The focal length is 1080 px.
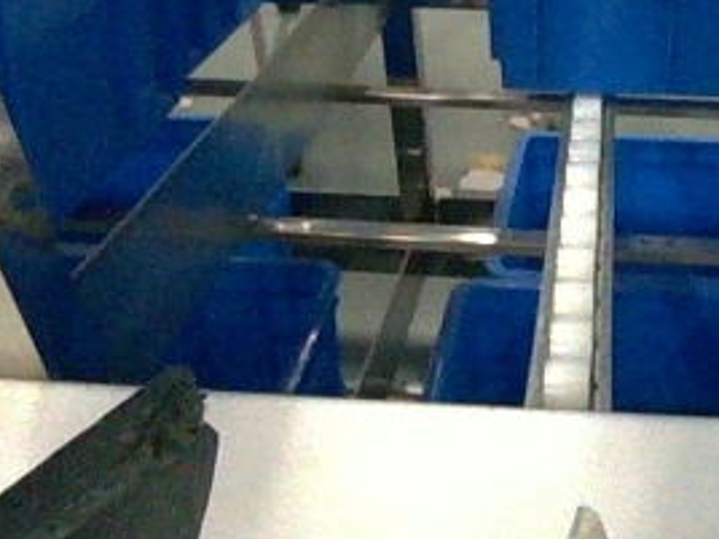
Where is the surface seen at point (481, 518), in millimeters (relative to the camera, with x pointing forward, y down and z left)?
(386, 87, -44)

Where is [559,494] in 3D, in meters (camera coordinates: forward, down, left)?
(0.387, 0.080, -0.072)

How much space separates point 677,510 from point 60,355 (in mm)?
257

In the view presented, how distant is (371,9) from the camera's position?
100.3 cm

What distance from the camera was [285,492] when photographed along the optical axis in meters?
0.407

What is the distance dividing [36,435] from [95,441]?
36.3 centimetres

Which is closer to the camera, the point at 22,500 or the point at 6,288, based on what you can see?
the point at 22,500

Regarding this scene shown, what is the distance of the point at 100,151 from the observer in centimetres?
71.1

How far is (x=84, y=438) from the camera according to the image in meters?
0.094

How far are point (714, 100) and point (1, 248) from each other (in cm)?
57.6

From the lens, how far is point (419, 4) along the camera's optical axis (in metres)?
1.106

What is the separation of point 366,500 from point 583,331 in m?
0.190

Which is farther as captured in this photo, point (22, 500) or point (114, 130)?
point (114, 130)

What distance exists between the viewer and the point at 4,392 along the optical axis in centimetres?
45.5

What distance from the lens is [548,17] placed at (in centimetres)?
75.8

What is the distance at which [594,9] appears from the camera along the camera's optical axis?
2.445 ft

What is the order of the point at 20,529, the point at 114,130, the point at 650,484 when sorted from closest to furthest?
the point at 20,529, the point at 650,484, the point at 114,130

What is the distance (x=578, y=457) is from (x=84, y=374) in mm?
219

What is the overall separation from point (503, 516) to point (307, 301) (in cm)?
64.7

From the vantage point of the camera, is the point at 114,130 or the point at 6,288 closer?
the point at 6,288

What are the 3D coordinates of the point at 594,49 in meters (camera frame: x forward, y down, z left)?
(0.765, -0.162, -0.171)

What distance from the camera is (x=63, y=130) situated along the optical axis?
65.5cm

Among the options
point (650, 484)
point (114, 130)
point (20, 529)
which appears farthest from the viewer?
point (114, 130)
